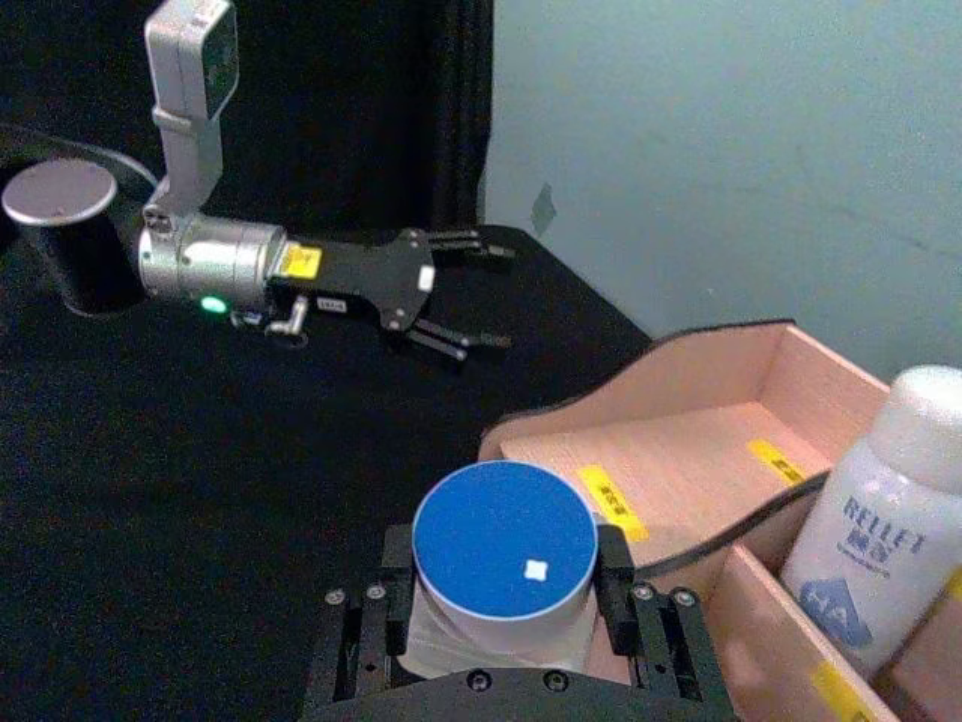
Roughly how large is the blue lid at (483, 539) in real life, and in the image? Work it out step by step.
Physical size ≈ 4.6 cm
Endpoints: (414, 539), (595, 539)
Size in pixels = 595 - 414 = 181 px
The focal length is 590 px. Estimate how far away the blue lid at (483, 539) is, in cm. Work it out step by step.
Distance = focal length * physical size / size in pixels = 590 * 4.6 / 181 = 15.0 cm
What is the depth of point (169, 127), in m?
0.278
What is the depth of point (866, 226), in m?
0.382
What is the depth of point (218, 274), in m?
0.351
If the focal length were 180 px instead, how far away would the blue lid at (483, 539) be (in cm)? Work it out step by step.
Distance = focal length * physical size / size in pixels = 180 * 4.6 / 181 = 4.6 cm
